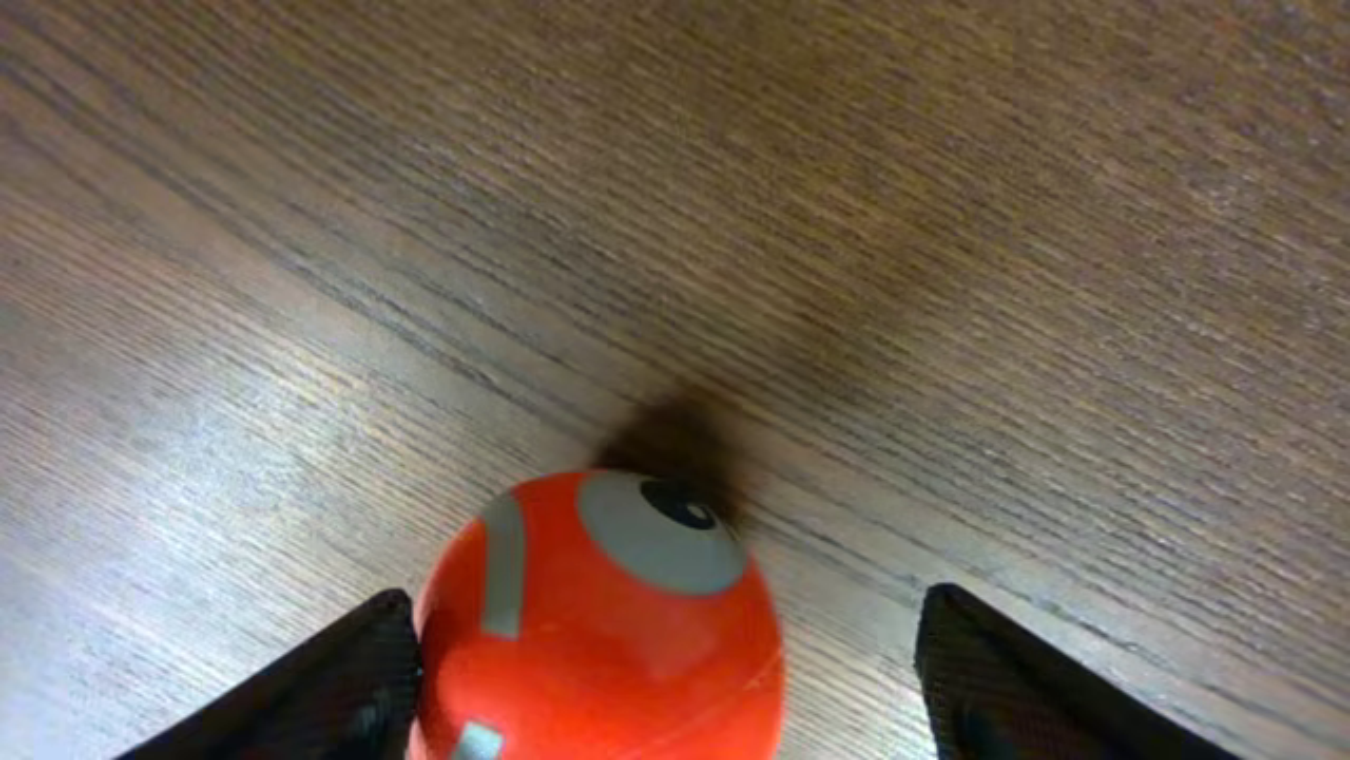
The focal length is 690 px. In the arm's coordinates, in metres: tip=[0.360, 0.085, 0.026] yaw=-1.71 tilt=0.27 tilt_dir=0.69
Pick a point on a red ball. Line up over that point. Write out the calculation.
Red ball: at (598, 623)
Spot straight below the gripper: (670, 623)
Gap right in the image ≈ -0.007 m
Gap up in the image ≈ 0.006 m
Image right, in the arm's axes = (cos(yaw), sin(yaw)) = (cos(-1.71), sin(-1.71)) = (-0.139, -0.990)
Image up, in the arm's axes = (-sin(yaw), cos(yaw)) = (0.990, -0.139)
Move = gap right · image right + gap up · image up = -0.007 · (-0.139, -0.990) + 0.006 · (0.990, -0.139) = (0.007, 0.006) m
Target = tip + move = (0.360, 0.085) + (0.007, 0.006) = (0.367, 0.091) m
Distance to move = √(0.007² + 0.006²) = 0.009 m
Lined up before moving (within 0.02 m)? 0.009 < 0.02, so yes
